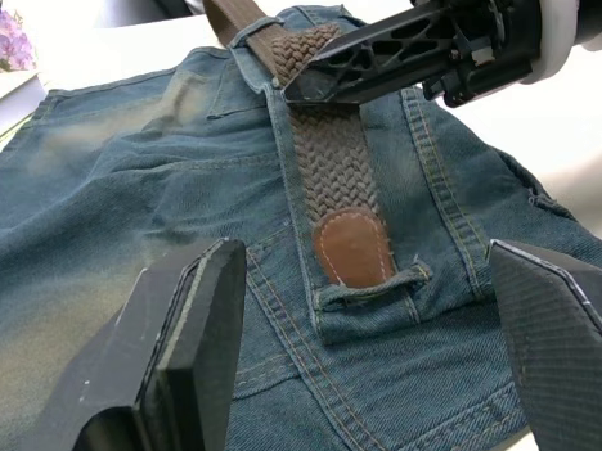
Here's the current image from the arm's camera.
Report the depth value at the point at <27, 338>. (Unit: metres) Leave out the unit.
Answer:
0.261
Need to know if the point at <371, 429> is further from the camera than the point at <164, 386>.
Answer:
Yes.
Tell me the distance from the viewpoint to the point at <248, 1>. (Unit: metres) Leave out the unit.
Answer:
0.498
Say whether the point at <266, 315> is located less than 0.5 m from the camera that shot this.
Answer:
Yes.
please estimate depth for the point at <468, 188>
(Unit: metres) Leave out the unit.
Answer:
0.254
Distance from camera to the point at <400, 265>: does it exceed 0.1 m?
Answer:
Yes.
